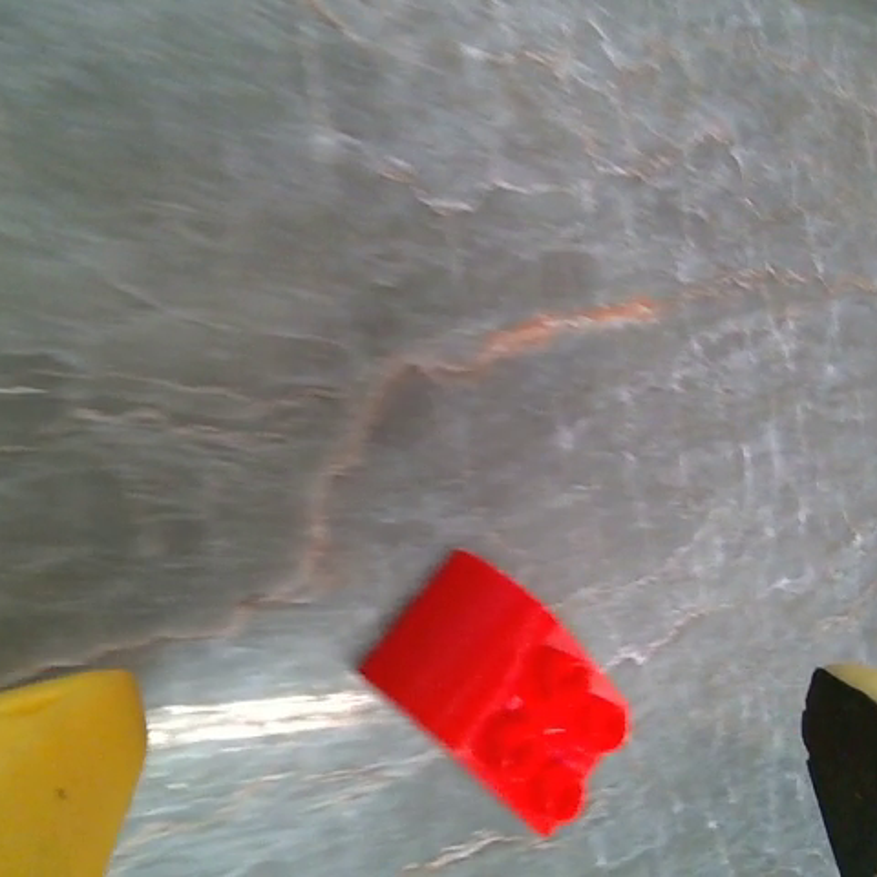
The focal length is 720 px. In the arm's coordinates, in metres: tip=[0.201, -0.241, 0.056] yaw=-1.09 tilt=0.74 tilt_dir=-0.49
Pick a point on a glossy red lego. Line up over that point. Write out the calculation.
Glossy red lego: pixel (477, 662)
Going straight down, the gripper lands at: (319, 620)
Error right in the picture ≈ 0.024 m
Error up in the picture ≈ -0.009 m
Picture right, in the arm's axes = (cos(yaw), sin(yaw)) = (cos(-1.09), sin(-1.09)) = (0.462, -0.887)
Picture up, in the arm's axes = (-sin(yaw), cos(yaw)) = (0.887, 0.462)
Move = error right · picture right + error up · picture up = 0.024 · (0.462, -0.887) + (-0.009) · (0.887, 0.462) = (0.003, -0.025) m
New position = tip + move = (0.201, -0.241) + (0.003, -0.025) = (0.204, -0.266) m
Length of the move = √(0.003² + (-0.025)²) = 0.025 m
Lined up already (within 0.02 m)? 0.025 ≥ 0.02, so no
